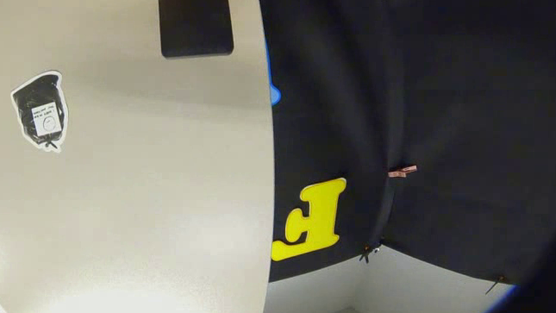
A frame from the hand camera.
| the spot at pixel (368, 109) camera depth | 82.2 cm |
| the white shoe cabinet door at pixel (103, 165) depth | 15.3 cm |
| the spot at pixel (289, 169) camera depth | 80.0 cm |
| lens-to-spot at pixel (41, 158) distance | 13.5 cm |
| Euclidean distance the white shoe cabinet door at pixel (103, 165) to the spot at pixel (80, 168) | 1.6 cm |
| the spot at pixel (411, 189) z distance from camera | 91.4 cm |
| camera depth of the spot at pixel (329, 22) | 71.2 cm |
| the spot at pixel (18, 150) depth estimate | 12.8 cm |
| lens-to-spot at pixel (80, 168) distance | 14.7 cm |
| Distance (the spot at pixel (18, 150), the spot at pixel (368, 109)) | 83.7 cm |
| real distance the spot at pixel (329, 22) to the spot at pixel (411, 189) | 67.6 cm |
